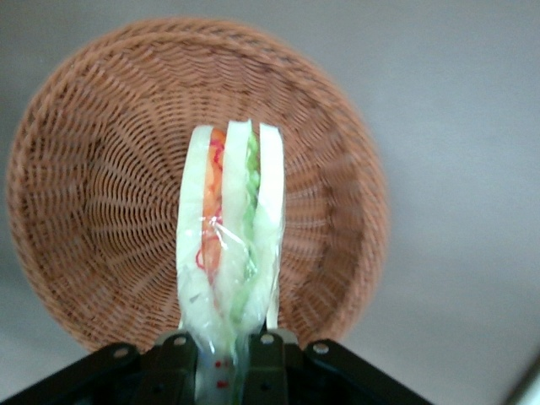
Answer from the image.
Q: Find the distance between the spot at <111, 293> and the camera. Report lengths in centimetres. Leave out the unit.
A: 30.8
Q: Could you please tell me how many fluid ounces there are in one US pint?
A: There are 16 US fluid ounces in one US pint.
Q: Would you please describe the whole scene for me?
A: A black robotic gripper at the bottom of the view holds a sandwich in clear wrapping, with white bread and orange-red and green layers of filling. Behind it is a round, woven brown basket resting on a plain grey surface.
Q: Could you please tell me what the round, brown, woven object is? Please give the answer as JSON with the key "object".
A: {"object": "wicker basket"}
Q: What is the depth value of the sandwich at <229, 254>? Report lengths in centimetres. Leave out the unit.
A: 13.0
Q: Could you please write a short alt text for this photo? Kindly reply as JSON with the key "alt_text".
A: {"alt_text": "A black gripper holding a plastic-wrapped sandwich above a round brown wicker basket on a grey surface."}
